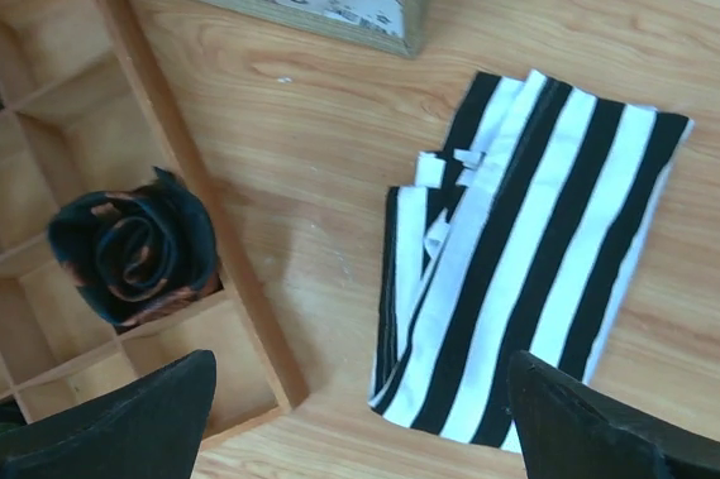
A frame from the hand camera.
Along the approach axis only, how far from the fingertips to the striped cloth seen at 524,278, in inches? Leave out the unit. 5.1
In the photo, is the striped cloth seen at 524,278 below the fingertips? no
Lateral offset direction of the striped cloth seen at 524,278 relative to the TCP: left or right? right
